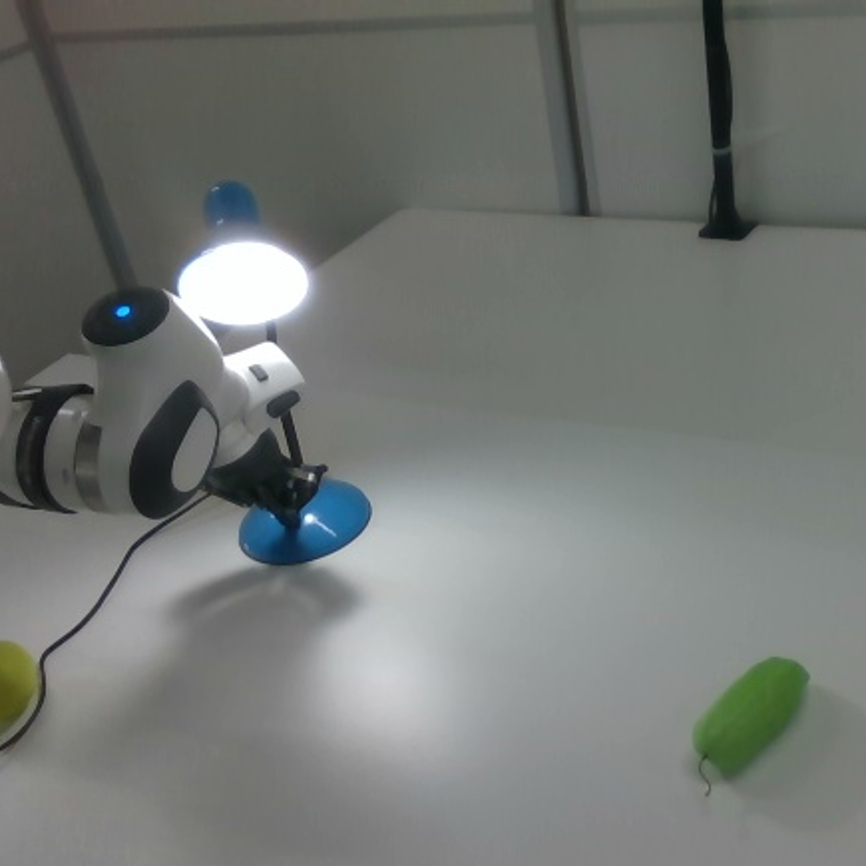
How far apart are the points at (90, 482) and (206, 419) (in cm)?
10.1
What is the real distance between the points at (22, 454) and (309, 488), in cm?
28.3
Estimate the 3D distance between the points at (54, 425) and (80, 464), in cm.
4.1
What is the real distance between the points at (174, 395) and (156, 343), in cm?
4.4
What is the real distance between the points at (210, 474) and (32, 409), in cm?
18.7
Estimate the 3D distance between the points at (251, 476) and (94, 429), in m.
0.201
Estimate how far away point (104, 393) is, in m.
0.933
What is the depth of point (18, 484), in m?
0.951
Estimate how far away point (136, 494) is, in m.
0.932
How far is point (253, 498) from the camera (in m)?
1.189
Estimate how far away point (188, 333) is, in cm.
96.6
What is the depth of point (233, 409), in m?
1.043
